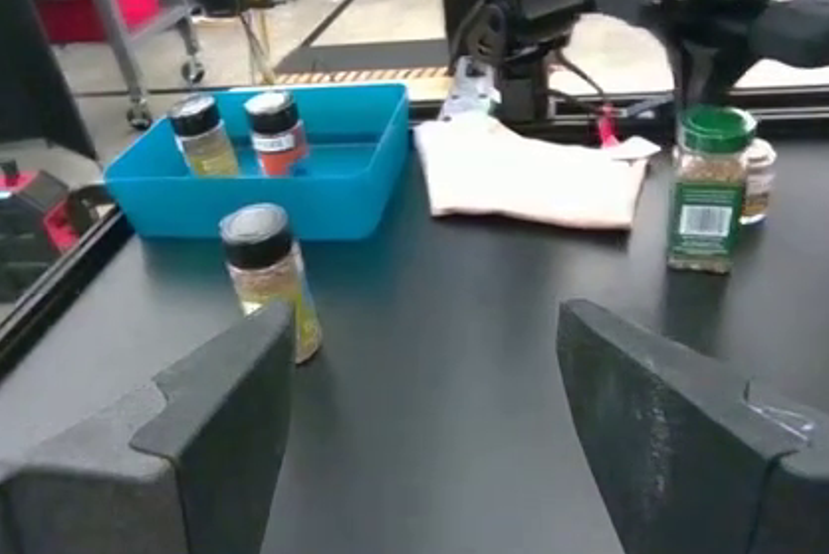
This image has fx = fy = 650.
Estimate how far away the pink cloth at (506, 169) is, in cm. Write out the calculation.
True size ≈ 18.6 cm
Endpoints: (422, 162), (641, 182)
Apparent size = √((641 - 422)² + (182 - 162)²) = 220 px
Distance = focal length × true size / apparent size = 650 × 18.6 / 220 = 55.0 cm
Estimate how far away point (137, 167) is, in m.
0.61
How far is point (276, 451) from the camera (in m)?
0.09
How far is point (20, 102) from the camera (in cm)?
273.8
